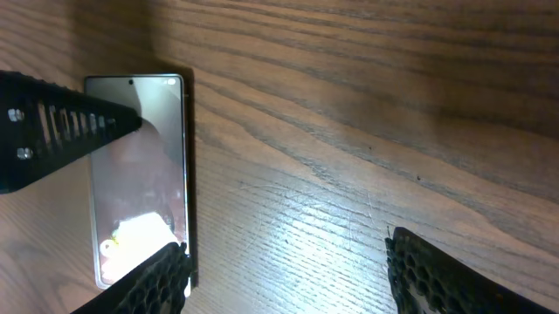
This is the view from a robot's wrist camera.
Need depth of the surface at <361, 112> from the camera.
14.6 cm

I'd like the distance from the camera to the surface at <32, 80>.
15.8 cm

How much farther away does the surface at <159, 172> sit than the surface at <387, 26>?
6.9 cm

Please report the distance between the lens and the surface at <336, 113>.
15.2 cm

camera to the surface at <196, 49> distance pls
18.7 cm

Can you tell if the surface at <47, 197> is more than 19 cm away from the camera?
yep

